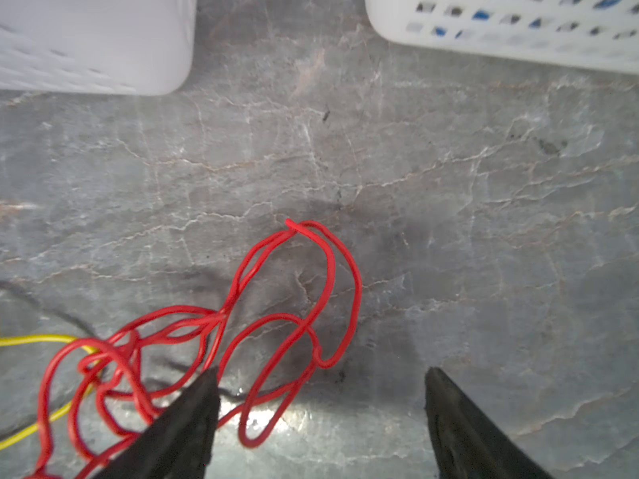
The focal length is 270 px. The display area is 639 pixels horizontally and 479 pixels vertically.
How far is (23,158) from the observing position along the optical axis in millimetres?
127

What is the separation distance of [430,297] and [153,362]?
12.9 cm

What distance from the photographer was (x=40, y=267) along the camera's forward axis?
12.5cm

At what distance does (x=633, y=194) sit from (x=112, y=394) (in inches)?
9.85

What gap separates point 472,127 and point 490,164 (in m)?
0.019

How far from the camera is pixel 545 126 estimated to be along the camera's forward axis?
0.127 metres

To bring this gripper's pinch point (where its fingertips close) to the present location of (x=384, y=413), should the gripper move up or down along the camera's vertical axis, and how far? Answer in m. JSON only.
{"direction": "down", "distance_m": 0.026}

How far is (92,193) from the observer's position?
0.415 ft

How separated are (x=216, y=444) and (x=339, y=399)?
0.190 feet

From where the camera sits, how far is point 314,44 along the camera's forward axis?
12.8 centimetres

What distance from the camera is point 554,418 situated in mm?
124

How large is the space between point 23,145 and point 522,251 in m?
0.241

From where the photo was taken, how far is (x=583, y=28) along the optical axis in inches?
3.65

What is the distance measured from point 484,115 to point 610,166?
65mm

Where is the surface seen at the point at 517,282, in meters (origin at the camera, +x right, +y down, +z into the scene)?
(0.092, 0.018, 0.125)

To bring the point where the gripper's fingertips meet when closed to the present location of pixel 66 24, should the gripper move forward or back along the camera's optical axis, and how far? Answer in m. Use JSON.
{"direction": "back", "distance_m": 0.026}

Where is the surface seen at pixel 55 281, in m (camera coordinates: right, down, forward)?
(-0.121, 0.018, 0.125)

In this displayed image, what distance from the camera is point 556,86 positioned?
0.128m

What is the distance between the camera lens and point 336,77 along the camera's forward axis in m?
0.128

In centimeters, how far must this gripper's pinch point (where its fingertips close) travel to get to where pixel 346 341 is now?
3.0

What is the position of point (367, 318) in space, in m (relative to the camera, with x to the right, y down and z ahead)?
(0.022, 0.034, 0.125)

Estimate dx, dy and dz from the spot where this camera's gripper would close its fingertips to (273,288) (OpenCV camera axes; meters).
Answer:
(-0.021, -0.026, 0.029)
